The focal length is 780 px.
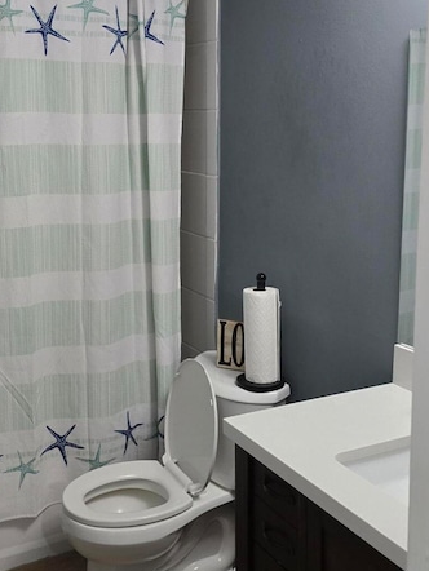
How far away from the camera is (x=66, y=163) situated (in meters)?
2.55

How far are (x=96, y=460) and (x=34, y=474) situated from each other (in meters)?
0.22

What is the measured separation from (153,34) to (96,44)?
199mm

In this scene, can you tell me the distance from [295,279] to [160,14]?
1.00 metres

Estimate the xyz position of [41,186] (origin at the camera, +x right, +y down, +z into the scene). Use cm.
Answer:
(-56, -32, 252)

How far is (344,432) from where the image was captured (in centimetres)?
176

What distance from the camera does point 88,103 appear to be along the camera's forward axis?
2.56 metres

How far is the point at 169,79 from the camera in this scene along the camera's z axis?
264cm

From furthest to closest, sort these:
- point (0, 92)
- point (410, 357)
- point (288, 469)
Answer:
1. point (0, 92)
2. point (410, 357)
3. point (288, 469)

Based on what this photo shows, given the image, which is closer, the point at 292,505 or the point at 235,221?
the point at 292,505

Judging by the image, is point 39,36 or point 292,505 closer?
point 292,505

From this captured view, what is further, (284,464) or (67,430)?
(67,430)

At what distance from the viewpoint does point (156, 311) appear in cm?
276

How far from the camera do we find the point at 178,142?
2694mm

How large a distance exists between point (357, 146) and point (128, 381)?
1.21 meters

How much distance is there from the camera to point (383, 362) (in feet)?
6.93

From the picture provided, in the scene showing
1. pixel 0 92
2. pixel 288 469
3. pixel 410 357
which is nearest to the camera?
pixel 288 469

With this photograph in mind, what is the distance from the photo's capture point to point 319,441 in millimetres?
1702

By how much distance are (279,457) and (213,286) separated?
1.29 meters

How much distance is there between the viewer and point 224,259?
279 cm

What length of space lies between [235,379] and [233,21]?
3.87 ft

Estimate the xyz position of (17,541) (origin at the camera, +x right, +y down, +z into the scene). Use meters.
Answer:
(-0.69, 0.90, 2.74)

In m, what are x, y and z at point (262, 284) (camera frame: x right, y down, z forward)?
(0.15, 0.00, 2.38)
